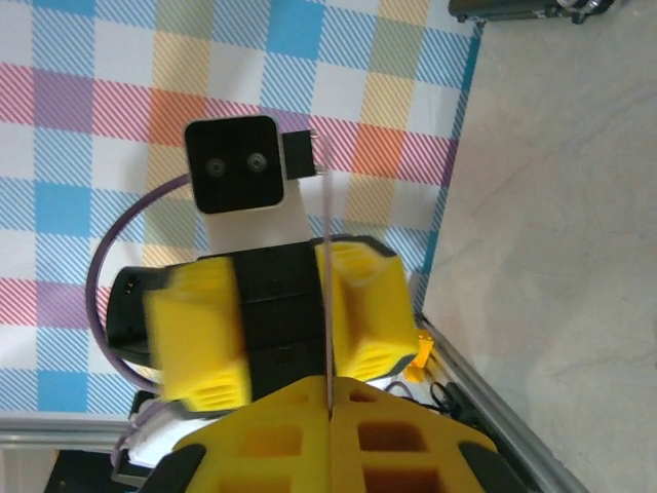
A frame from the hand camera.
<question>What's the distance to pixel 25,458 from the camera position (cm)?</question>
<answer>76.2 cm.</answer>
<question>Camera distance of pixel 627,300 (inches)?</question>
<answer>13.6 in.</answer>
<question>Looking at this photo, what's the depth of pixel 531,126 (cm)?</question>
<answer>49.4 cm.</answer>
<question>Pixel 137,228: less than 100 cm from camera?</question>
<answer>Yes.</answer>
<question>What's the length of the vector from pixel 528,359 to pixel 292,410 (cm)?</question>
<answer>46.0 cm.</answer>
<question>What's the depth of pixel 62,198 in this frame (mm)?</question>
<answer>674 mm.</answer>
